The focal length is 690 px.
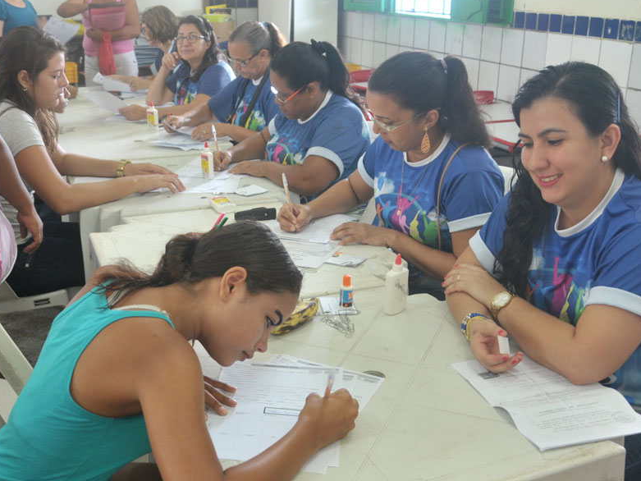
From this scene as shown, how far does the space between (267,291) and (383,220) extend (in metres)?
1.18

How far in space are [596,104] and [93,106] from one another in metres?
3.83

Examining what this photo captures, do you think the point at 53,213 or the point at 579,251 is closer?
the point at 579,251

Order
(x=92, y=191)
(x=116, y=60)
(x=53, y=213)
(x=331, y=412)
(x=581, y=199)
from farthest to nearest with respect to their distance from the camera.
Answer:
(x=116, y=60), (x=53, y=213), (x=92, y=191), (x=581, y=199), (x=331, y=412)

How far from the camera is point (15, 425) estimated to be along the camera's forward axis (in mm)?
1202

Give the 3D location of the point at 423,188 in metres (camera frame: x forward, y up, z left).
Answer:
(2.19, 0.16, -0.32)

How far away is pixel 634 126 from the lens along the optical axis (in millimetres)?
1561

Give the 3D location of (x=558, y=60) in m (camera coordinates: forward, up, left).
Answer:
(3.98, 1.01, -1.34)

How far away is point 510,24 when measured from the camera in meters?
4.31

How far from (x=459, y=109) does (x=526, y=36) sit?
235cm

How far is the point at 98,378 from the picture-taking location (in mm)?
1108

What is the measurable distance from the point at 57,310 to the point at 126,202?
3.67ft

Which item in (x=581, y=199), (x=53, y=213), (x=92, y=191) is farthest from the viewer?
(x=53, y=213)

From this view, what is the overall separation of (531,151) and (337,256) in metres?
0.72

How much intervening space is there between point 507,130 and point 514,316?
232 centimetres

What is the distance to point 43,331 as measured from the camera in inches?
128

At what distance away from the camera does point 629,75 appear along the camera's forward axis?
3.55 meters

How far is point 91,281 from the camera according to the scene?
1396 mm

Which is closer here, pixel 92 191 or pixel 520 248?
pixel 520 248

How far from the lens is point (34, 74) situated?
267 centimetres

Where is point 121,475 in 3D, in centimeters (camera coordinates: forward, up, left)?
(153, -54, 45)

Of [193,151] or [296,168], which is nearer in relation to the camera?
[296,168]

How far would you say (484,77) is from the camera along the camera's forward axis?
463 centimetres
